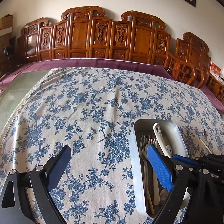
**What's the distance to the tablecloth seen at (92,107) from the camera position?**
32.3 centimetres

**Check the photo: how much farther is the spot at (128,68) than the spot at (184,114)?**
52.2 centimetres

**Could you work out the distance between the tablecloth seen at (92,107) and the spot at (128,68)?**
69.2 centimetres

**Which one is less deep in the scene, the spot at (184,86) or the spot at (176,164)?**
The spot at (176,164)

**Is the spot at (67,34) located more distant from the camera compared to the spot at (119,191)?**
Yes

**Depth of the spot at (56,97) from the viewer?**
34.3 centimetres

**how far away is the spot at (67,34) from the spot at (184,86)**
127.0 centimetres

